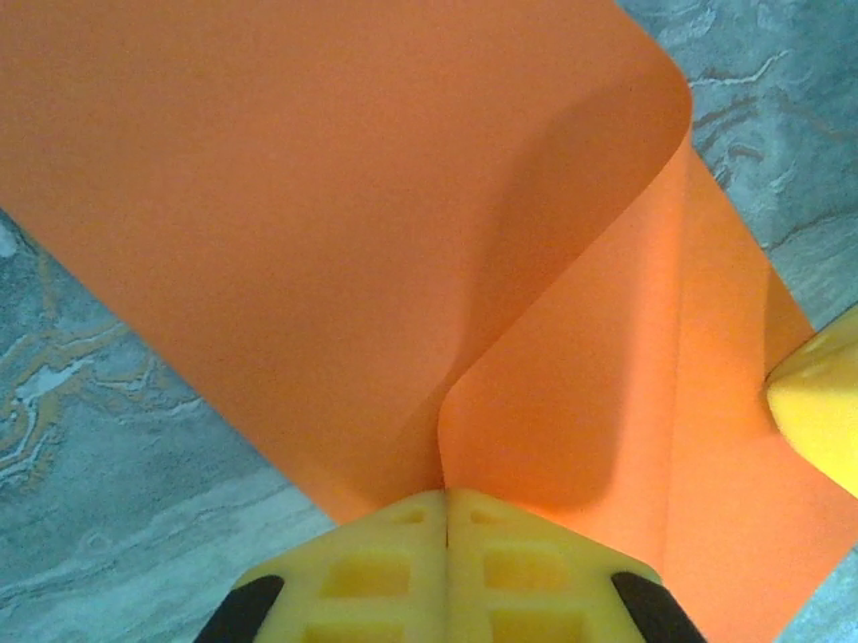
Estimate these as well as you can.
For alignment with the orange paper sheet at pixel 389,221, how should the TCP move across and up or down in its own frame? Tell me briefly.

You'd move 0.009 metres to the left and 0.048 metres up.

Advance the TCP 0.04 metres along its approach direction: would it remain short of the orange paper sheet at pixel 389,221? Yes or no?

no

